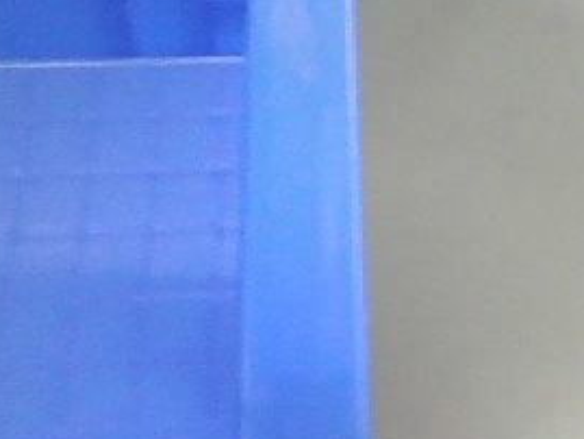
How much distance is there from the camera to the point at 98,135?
0.33 m

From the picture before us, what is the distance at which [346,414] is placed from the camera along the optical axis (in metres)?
0.11

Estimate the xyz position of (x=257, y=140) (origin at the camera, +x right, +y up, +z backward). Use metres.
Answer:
(-0.004, 0.010, -0.131)

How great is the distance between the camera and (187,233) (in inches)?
13.58

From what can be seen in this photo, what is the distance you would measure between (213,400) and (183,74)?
0.10 meters

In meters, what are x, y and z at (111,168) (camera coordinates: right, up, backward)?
(-0.056, 0.016, -0.337)

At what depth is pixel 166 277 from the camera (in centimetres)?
32.1

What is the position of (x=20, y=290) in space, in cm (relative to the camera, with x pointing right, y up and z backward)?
(-7.6, -2.0, -29.9)

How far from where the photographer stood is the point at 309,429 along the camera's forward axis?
0.342 feet

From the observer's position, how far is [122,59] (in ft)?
1.07

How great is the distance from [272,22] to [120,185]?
20.8 centimetres

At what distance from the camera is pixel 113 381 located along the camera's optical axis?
29.4 centimetres

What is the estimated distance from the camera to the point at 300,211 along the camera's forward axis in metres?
0.12

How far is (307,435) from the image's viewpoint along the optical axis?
0.10 metres
